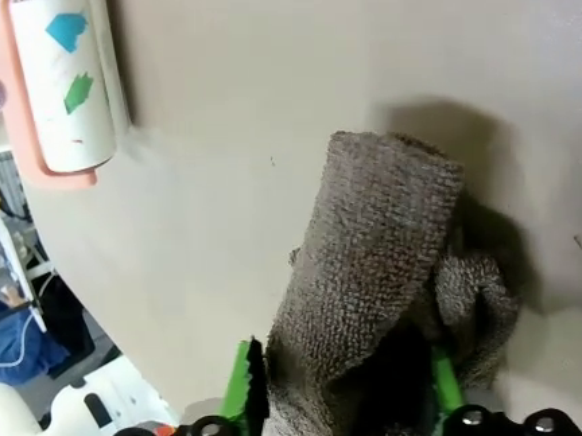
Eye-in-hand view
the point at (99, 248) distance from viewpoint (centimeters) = 45.6
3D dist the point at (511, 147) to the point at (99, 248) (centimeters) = 41.9
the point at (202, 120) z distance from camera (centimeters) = 22.5
